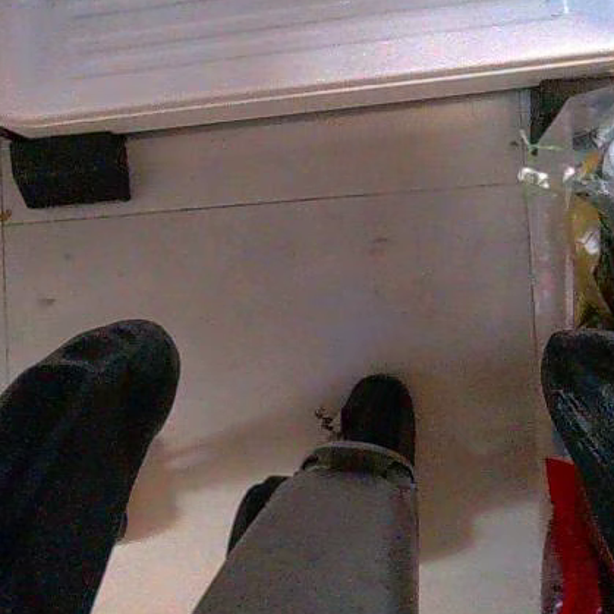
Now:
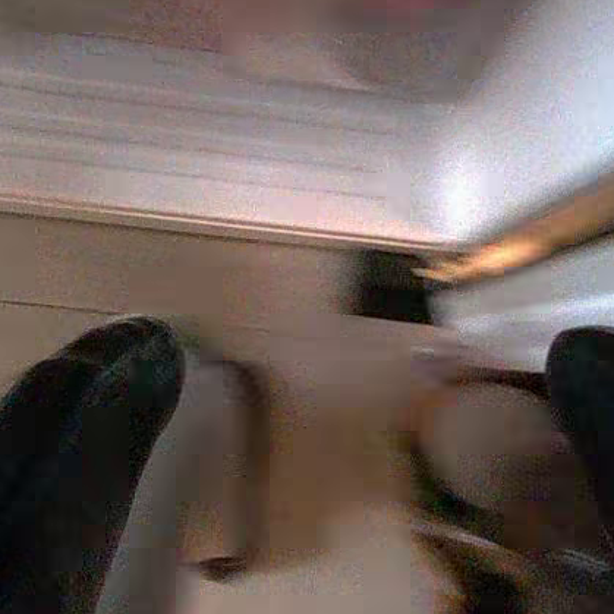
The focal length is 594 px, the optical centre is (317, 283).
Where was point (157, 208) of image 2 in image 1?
[348, 76]
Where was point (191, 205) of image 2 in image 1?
[378, 67]
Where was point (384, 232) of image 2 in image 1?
[571, 48]
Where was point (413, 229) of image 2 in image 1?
[601, 38]
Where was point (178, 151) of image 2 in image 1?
[356, 20]
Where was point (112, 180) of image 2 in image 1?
[302, 61]
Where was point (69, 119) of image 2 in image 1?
[254, 15]
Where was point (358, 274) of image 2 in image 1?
[539, 115]
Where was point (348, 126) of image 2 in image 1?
out of view
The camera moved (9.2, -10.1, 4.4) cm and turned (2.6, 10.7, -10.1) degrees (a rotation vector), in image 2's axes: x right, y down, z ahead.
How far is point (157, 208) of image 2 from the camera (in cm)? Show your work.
In image 1: (348, 76)
Lens distortion: small
With the camera's turn undone = (348, 76) rotated by (-2.6, -10.7, 10.1) degrees = (271, 104)
Shift in x = 271 - 157 = 114 px
Pixels from centre = 271 - 317 = -46 px
Depth = (focal length * move right - pixels from centre * move ahead) / shift = (594 * 9.2 - (-46) * 4.4) / 114 = (5464.8 - (-202.4)) / 114 = 5667.2 / 114 = 49.7 cm
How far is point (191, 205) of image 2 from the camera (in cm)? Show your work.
In image 1: (378, 67)
Lens distortion: small
With the camera's turn undone = (378, 67) rotated by (-2.6, -10.7, 10.1) degrees = (301, 102)
Shift in x = 301 - 191 = 110 px
Pixels from centre = 301 - 317 = -16 px
Depth = (focal length * move right - pixels from centre * move ahead) / shift = (594 * 9.2 - (-16) * 4.4) / 110 = (5464.8 - (-70.4)) / 110 = 5535.2 / 110 = 50.3 cm
